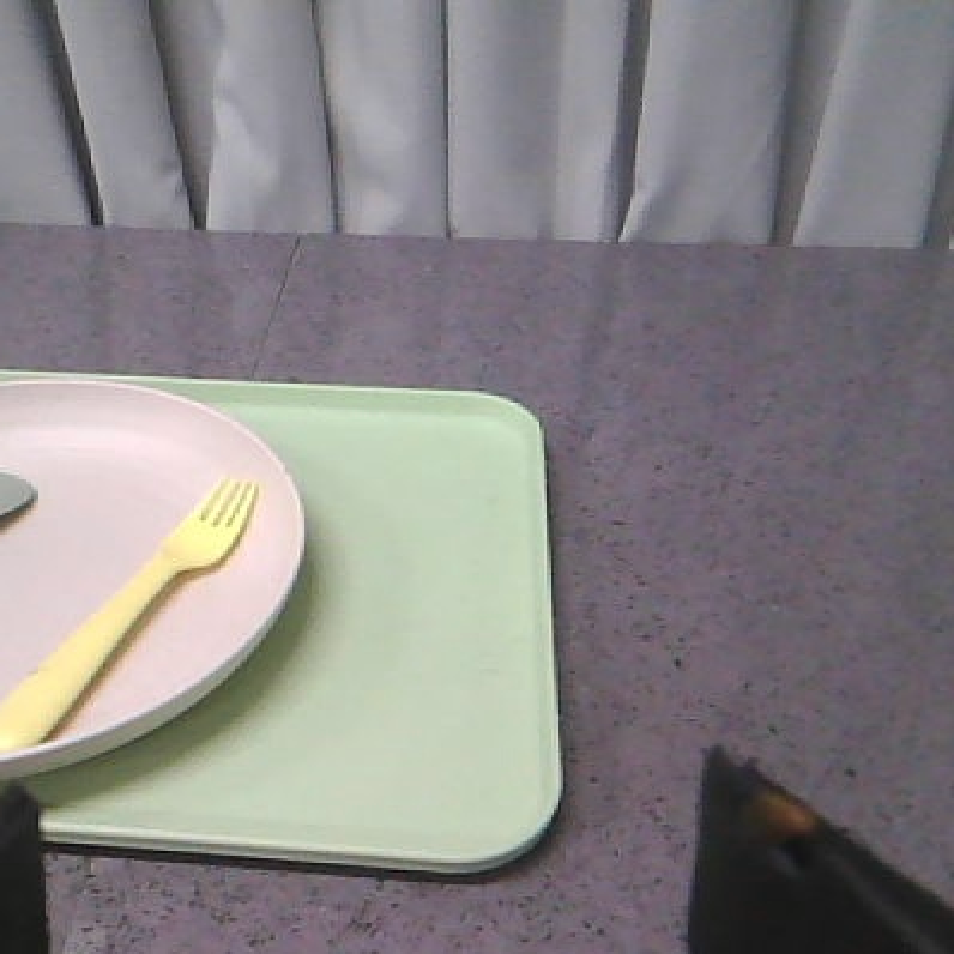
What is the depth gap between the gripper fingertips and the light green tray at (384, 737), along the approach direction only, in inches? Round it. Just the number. 10
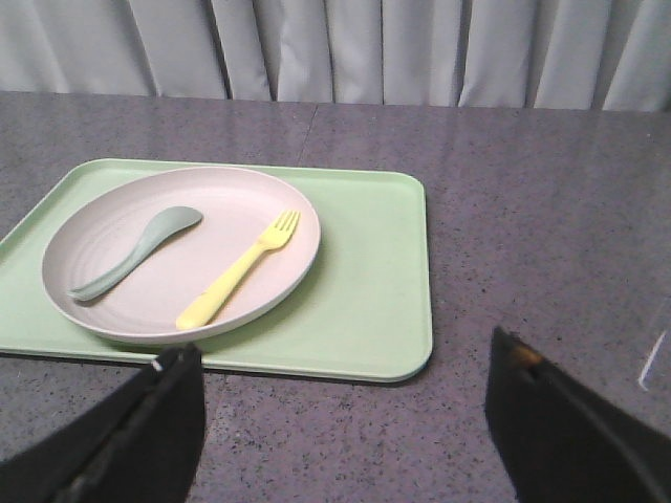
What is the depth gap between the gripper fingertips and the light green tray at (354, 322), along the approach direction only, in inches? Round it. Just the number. 10
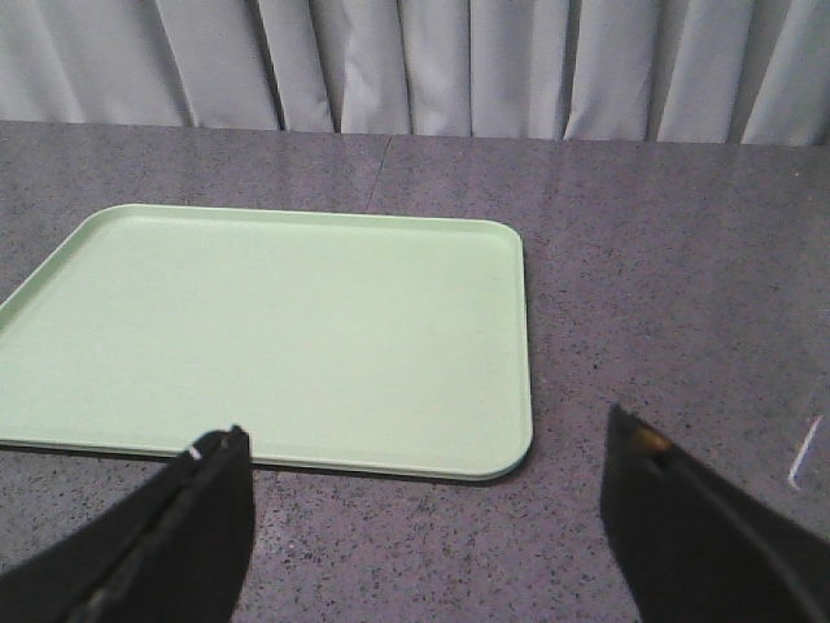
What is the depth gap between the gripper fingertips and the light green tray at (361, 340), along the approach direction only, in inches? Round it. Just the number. 12
